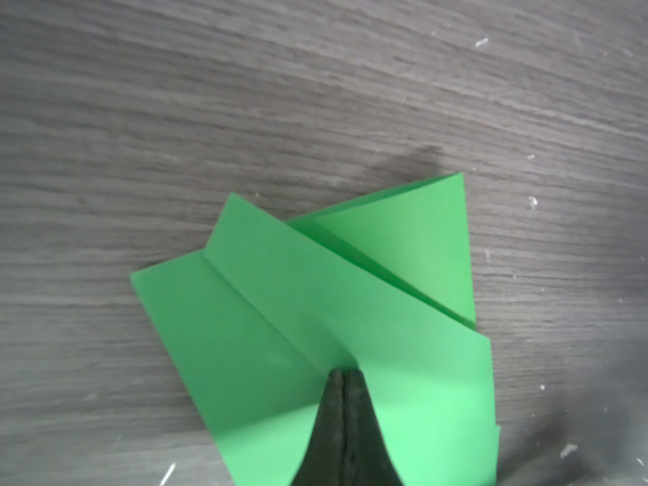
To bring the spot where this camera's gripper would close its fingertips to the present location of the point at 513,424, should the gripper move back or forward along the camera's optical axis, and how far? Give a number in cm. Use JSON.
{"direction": "forward", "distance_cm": 2.6}

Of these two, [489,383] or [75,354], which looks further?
[489,383]

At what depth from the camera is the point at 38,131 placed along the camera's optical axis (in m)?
0.066

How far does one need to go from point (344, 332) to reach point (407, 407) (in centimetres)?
4.0

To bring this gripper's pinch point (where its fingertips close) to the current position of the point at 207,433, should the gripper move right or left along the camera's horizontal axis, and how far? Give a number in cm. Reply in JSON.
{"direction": "left", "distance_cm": 4.4}

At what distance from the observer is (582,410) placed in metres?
0.129

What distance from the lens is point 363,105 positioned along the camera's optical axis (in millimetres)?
75

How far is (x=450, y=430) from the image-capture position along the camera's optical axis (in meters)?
0.108

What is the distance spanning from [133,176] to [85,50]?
0.026 metres

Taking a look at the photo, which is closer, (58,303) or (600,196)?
(58,303)

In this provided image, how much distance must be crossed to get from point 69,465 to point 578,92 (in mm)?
196

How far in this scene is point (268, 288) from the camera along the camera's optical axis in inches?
3.24

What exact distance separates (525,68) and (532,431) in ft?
0.483

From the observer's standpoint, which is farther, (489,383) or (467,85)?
(489,383)

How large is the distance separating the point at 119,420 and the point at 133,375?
0.050ft

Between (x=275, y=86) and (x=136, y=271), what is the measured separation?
0.059 meters

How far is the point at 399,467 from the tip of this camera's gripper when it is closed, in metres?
0.044

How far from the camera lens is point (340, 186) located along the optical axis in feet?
0.263

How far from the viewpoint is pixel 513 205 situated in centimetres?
9.2

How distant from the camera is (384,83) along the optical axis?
0.074m

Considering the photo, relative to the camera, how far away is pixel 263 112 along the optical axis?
0.235ft

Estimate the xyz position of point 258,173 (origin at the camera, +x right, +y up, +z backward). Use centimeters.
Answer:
(-1.8, 1.8, -7.6)

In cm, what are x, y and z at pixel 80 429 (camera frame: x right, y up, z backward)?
(-7.1, -5.1, -8.7)

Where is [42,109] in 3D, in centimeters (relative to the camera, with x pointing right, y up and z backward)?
(-6.3, 2.8, -6.5)

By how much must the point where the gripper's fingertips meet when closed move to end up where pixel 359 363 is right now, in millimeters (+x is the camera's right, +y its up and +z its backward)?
(7, 10, 3)
